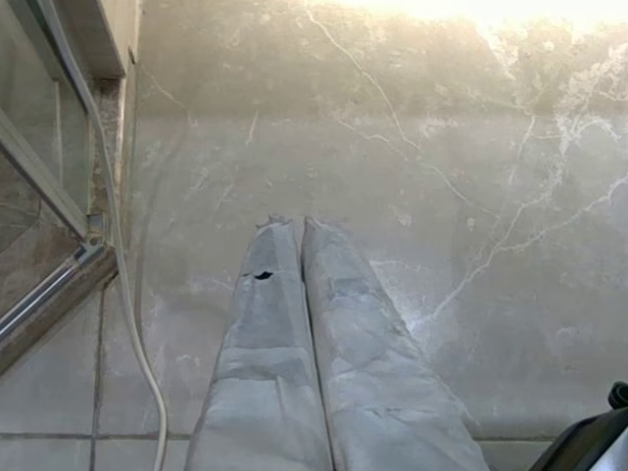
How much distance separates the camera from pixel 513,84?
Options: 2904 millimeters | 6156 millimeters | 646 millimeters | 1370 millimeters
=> 646 millimeters
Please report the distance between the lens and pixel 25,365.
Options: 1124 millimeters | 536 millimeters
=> 536 millimeters
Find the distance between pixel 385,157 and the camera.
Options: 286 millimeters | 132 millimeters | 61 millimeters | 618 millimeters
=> 618 millimeters
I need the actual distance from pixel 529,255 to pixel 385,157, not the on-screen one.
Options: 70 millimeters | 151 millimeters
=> 151 millimeters
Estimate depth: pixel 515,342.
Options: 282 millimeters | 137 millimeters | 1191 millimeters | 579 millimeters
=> 579 millimeters
